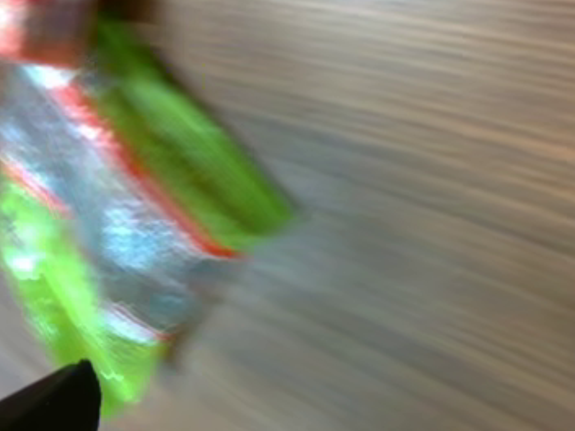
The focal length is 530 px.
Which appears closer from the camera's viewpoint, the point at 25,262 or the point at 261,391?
the point at 261,391

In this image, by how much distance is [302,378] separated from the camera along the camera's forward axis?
8.95 inches

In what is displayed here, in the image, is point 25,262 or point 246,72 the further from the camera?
point 25,262

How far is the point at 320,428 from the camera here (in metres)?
0.233

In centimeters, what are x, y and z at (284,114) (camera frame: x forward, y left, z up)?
(18.0, 0.1, 3.4)

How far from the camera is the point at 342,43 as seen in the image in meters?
0.155

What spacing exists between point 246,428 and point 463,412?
126 millimetres

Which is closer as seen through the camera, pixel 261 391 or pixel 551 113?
pixel 551 113

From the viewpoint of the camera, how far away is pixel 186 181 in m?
0.199

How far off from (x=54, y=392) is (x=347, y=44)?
0.116 meters

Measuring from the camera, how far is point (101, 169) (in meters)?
0.214

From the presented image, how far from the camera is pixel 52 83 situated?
0.211 m

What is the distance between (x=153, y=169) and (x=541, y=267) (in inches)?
5.42

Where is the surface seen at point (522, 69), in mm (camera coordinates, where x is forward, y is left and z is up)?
(126, -59, 37)

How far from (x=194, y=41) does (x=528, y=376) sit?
0.525 feet

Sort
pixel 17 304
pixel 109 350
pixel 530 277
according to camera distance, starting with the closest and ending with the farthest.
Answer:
pixel 530 277 → pixel 109 350 → pixel 17 304

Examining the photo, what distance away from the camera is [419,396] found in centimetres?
18.9

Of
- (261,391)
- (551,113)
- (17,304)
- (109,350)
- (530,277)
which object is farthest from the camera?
(17,304)

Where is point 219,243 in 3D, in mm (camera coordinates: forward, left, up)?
(196, 24, -10)

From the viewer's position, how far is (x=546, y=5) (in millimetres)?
117

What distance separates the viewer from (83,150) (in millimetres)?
217

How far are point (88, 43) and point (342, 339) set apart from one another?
146mm

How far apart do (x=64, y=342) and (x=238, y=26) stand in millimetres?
205
